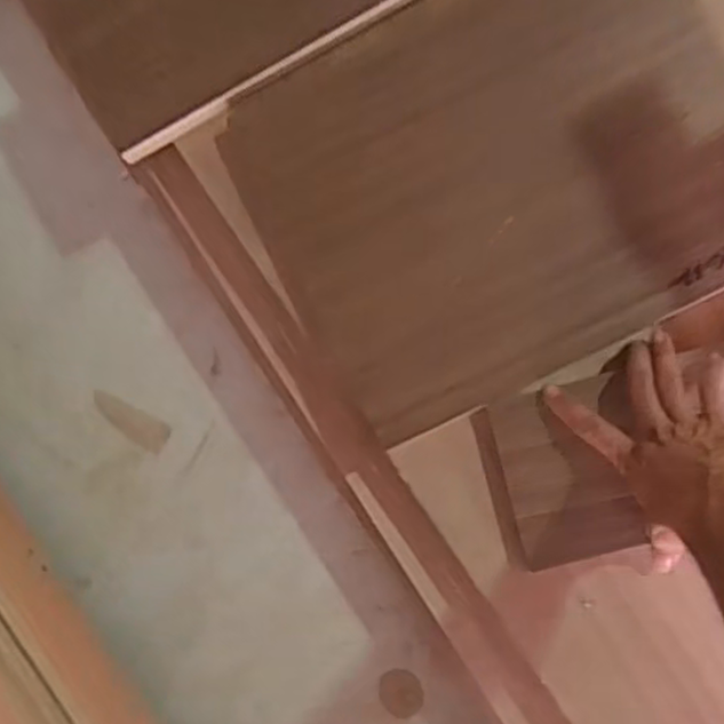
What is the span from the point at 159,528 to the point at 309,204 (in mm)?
374

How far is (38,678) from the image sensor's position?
651 mm

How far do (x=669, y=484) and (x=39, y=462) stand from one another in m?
0.628

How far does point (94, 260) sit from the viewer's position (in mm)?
890

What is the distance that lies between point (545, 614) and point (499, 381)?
201 millimetres

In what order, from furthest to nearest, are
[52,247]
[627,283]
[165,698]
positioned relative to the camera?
[52,247] → [165,698] → [627,283]

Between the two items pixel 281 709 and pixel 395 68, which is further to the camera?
pixel 281 709

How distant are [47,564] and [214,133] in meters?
0.437

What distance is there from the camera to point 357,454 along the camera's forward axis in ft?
2.312

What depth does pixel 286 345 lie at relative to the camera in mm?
720

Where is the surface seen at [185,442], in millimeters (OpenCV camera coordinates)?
(-178, 87, 854)

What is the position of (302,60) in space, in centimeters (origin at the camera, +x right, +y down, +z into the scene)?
(-4.4, -24.0, 70.8)

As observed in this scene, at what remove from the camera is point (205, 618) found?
0.813 meters

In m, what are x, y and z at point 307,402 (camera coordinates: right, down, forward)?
(-0.046, 0.039, 0.723)

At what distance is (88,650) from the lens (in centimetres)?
76.3

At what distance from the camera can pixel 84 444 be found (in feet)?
2.831

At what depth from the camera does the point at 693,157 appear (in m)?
0.648

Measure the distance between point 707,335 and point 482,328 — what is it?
0.185 meters

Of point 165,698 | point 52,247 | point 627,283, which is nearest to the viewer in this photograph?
point 627,283

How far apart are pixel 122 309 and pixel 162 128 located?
0.226 meters

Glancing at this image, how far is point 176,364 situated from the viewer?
86.6cm

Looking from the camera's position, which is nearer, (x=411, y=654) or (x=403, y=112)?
(x=403, y=112)

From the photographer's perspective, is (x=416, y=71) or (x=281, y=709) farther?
(x=281, y=709)
